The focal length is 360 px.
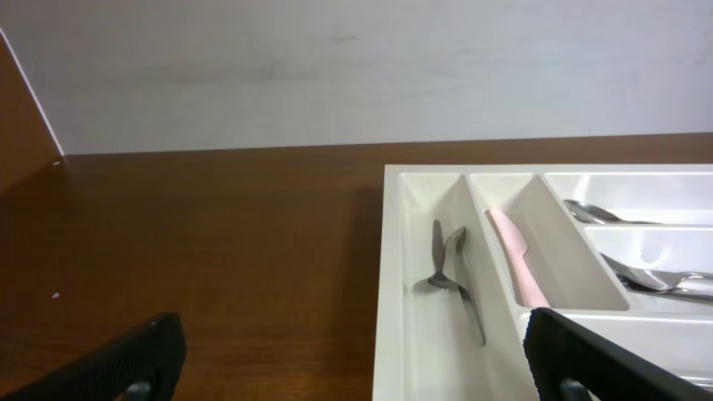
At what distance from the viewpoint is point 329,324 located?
0.31 metres

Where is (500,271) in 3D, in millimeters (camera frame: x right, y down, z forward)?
(110, 54, 278)

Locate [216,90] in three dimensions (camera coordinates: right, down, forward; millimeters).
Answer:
(-226, -177, 576)

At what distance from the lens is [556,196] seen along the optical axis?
0.36m

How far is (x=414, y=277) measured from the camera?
34.3cm

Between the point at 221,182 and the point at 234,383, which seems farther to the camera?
the point at 221,182

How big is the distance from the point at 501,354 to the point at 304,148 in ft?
1.49

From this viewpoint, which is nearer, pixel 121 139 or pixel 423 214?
pixel 423 214

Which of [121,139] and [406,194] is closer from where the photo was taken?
[406,194]

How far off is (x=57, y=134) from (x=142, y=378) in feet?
2.44

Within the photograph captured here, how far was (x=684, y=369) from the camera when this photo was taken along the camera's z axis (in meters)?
0.24

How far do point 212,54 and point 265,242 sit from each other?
32.8 centimetres

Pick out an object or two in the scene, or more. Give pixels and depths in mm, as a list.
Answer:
- pale wall (333, 67): 552 mm

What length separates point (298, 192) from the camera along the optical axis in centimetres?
49.6

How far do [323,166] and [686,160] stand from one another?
0.52 m

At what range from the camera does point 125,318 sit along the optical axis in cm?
32.2

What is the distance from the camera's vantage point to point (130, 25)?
531 millimetres

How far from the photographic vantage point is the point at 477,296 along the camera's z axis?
1.025ft
